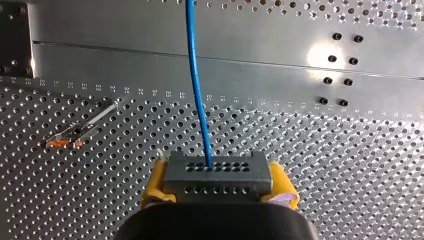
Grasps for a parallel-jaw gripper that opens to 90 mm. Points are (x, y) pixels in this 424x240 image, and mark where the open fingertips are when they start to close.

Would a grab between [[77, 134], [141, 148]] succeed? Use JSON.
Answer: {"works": false, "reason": "finger_hits_object"}

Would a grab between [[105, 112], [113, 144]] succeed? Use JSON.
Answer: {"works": false, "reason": "misses"}

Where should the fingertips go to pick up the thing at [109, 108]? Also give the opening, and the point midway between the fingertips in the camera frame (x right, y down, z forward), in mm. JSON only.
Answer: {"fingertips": [[74, 120], [76, 147]], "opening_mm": 30, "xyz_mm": [-142, 6, 313]}

